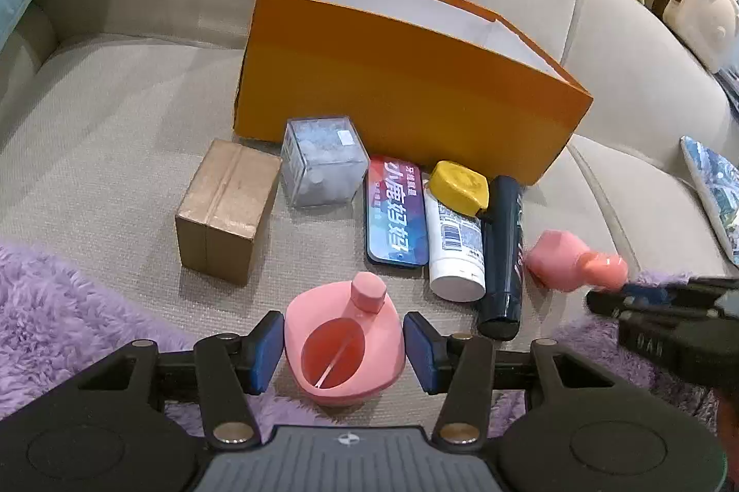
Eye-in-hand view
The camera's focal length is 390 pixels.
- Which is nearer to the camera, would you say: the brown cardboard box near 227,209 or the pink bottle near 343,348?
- The pink bottle.
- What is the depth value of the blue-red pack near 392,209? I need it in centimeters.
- About 26 centimeters.
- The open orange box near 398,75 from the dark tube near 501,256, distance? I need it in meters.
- About 0.14 meters.
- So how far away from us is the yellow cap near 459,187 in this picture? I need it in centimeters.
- About 26 centimeters.
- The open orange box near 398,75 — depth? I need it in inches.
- About 9 inches.
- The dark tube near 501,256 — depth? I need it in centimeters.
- About 25 centimeters.
